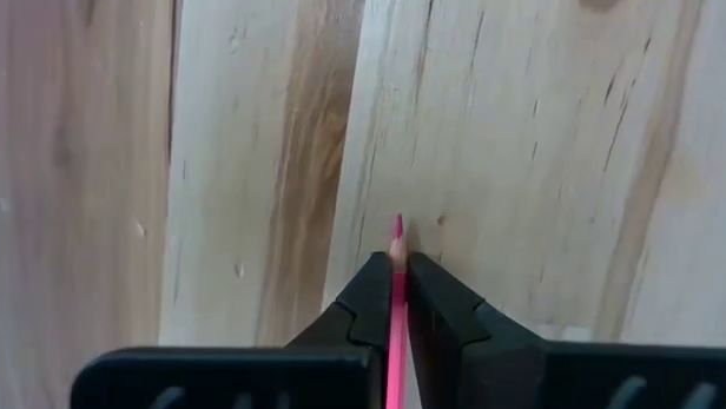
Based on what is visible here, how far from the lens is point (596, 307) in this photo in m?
0.112

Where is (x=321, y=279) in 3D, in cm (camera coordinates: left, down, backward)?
(1.1, 2.0, -10.0)

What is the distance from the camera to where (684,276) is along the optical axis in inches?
4.46

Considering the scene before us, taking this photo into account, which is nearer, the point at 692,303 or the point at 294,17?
the point at 294,17

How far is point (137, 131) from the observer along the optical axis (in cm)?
8.9

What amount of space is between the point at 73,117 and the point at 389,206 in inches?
3.01

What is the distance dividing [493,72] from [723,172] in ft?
0.250

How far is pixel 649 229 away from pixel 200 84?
127 mm

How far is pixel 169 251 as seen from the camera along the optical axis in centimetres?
9.5

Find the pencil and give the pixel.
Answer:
[396, 321]

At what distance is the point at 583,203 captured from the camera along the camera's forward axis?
0.344ft

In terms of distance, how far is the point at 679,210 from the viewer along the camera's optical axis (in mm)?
109

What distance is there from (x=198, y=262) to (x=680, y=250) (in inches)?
5.38

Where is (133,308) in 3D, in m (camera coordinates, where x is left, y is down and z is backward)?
(0.058, 0.026, -0.096)

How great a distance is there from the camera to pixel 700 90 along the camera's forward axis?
0.336 ft

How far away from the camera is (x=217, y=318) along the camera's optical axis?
99 mm

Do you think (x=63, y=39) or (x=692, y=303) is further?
(x=692, y=303)
